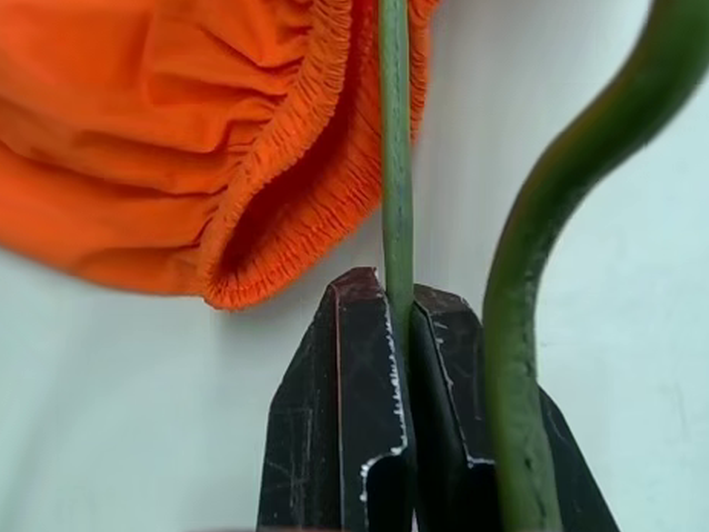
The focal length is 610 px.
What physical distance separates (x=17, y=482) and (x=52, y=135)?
0.342ft

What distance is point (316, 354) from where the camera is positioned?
0.236ft

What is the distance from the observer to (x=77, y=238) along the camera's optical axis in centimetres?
18.0

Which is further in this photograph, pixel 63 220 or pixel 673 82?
pixel 63 220

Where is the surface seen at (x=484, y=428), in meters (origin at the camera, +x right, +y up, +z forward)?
(0.013, -0.016, 0.061)

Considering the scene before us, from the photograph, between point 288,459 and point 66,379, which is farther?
point 66,379

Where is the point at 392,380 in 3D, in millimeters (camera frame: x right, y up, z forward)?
(4, -12, 65)

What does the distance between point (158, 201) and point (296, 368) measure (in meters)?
0.119

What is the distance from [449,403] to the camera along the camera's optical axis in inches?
2.50

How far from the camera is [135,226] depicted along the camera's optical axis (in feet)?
0.582

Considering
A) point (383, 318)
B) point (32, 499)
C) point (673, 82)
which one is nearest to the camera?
point (673, 82)

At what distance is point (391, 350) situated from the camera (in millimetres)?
69

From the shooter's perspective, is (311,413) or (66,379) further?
(66,379)

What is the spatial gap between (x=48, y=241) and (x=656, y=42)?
179 mm

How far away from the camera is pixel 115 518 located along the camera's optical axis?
18.1cm

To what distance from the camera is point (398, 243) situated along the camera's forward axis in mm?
86

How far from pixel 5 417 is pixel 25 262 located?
0.156 feet

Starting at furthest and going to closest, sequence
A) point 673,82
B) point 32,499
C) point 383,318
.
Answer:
1. point 32,499
2. point 383,318
3. point 673,82

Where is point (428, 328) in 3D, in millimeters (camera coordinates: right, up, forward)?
(9, -7, 73)

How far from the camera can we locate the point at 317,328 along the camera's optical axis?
7.7 centimetres

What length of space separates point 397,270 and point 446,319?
0.013 metres

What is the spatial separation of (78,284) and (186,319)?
0.036m

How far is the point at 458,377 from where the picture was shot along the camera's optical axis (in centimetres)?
6.6
